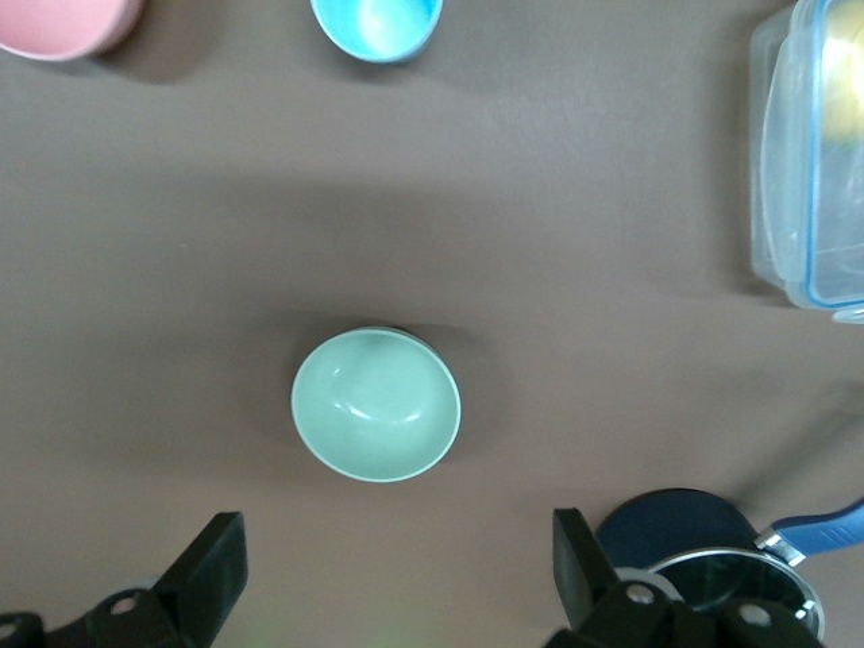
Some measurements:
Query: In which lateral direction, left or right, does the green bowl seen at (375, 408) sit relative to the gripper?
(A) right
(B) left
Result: B
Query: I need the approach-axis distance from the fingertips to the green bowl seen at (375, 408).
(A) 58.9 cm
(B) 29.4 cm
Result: B
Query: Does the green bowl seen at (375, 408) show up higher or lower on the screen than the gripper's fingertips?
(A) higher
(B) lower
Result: A
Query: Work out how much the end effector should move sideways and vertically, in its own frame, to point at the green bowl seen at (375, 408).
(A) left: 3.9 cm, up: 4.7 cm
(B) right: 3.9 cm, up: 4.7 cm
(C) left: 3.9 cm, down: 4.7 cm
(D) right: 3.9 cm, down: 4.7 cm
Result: C
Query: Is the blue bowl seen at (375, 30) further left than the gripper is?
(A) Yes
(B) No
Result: A
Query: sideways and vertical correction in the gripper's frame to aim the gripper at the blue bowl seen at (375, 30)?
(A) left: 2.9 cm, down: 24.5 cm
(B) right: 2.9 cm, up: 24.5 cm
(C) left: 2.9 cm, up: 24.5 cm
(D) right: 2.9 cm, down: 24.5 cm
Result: C
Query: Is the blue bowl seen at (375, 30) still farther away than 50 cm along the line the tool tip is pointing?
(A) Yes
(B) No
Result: B
